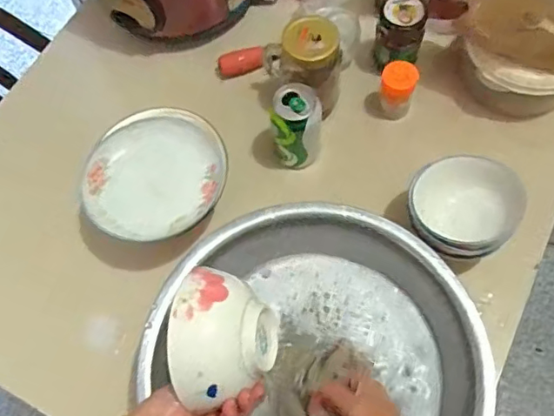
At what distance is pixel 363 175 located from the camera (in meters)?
0.782

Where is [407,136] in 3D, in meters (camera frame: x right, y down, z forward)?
(0.191, -0.105, 0.796)

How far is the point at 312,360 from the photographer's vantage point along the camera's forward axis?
2.001 ft

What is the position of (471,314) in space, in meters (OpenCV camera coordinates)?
(0.198, 0.108, 0.552)

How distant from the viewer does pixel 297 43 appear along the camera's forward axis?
679 mm

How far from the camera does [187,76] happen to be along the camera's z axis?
858 millimetres

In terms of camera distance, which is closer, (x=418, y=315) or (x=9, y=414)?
(x=418, y=315)

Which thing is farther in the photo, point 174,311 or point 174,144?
point 174,144

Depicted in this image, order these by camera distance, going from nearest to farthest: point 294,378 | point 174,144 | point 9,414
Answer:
point 294,378, point 174,144, point 9,414

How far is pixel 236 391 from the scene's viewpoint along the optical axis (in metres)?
0.434

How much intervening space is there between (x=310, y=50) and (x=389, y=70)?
0.117 meters

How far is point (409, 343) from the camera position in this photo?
0.612 metres

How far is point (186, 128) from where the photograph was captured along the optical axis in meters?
0.694

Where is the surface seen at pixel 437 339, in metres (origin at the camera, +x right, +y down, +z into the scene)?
(0.178, 0.146, 0.600)

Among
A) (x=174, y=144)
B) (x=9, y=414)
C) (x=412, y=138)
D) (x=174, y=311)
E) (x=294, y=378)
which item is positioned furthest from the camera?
(x=9, y=414)

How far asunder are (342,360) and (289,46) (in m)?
0.383

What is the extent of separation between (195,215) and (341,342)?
0.227 m

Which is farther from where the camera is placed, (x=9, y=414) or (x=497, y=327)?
(x=9, y=414)

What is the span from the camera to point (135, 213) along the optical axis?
2.147ft

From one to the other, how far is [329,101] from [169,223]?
0.927 ft

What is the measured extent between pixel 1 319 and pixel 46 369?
0.355ft

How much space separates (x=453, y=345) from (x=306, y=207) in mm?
216

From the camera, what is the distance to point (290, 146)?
70.4 cm
